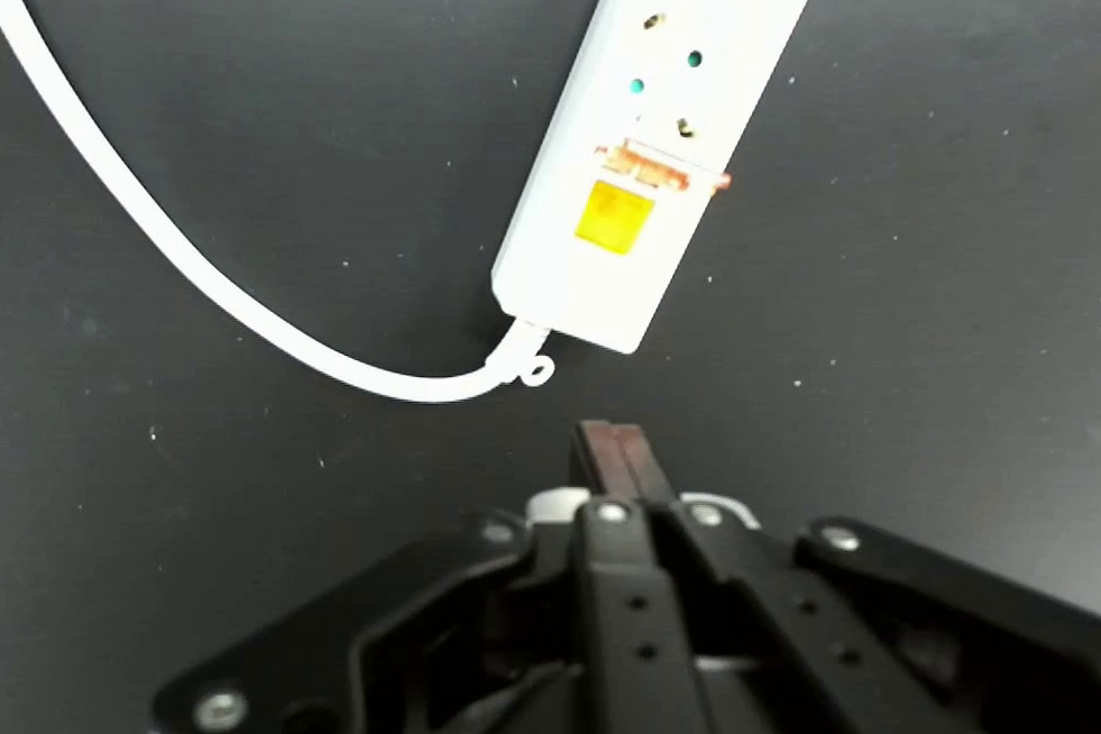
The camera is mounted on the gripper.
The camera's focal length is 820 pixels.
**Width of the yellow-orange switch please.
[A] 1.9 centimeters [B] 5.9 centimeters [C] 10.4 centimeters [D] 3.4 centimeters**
A

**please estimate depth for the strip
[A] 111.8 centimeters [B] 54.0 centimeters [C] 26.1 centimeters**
C

